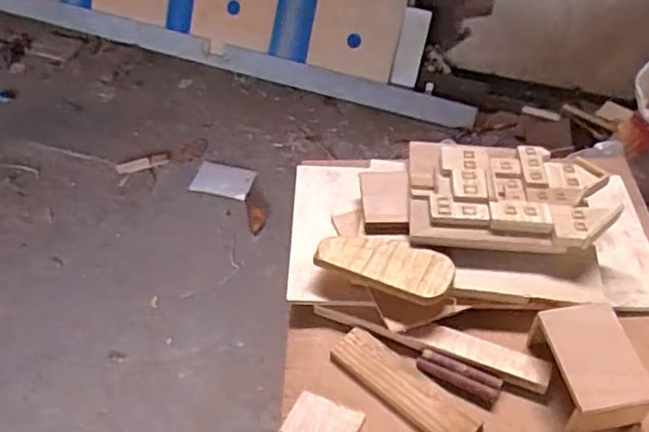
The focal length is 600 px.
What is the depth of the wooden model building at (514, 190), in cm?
82.9
